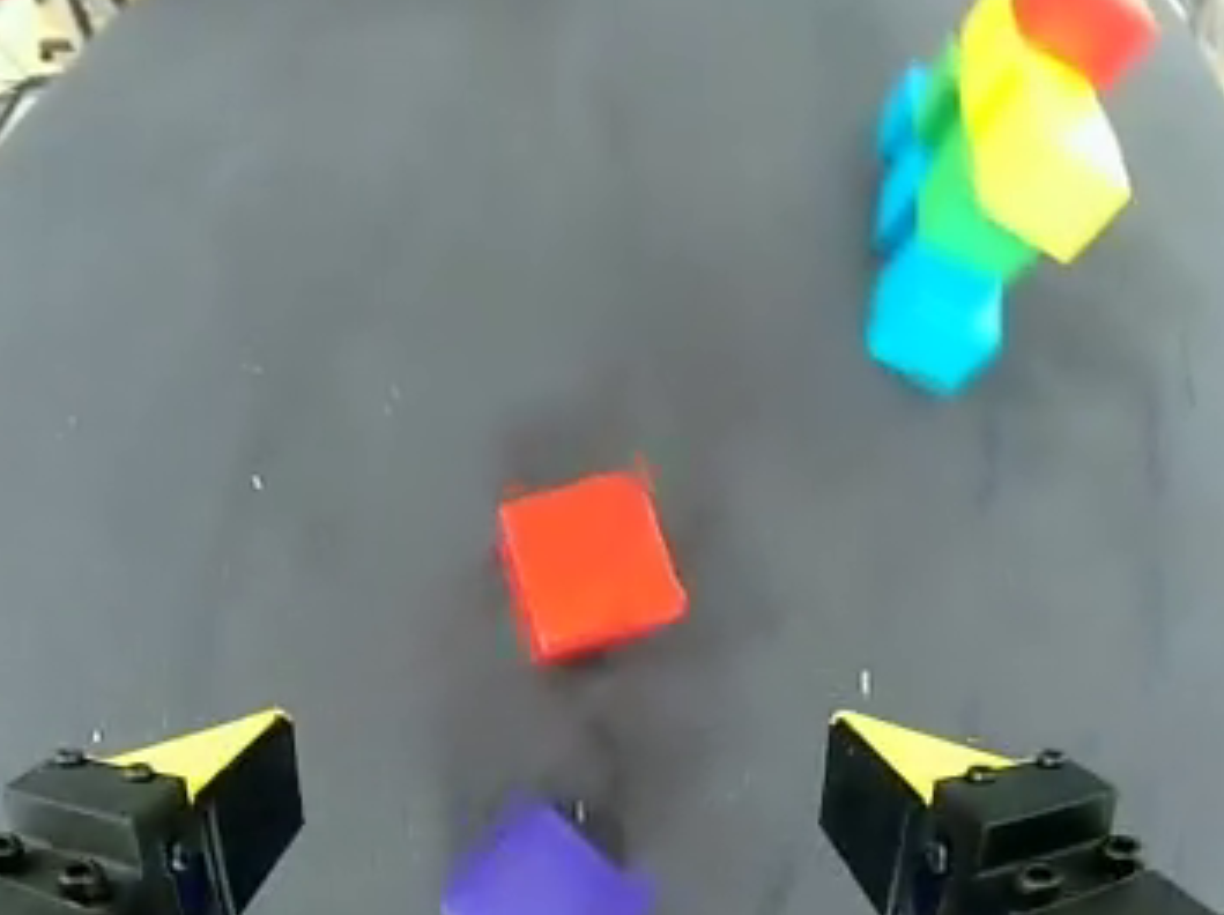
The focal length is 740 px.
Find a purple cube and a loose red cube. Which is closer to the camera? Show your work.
Purple cube: pixel (546, 899), depth: about 12.0 cm
Loose red cube: pixel (591, 566), depth: about 14.6 cm
Compare the depths: 12.0 < 14.6
Closer: purple cube
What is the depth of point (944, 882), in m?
0.064
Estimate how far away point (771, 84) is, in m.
0.250
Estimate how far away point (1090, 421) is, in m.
0.214
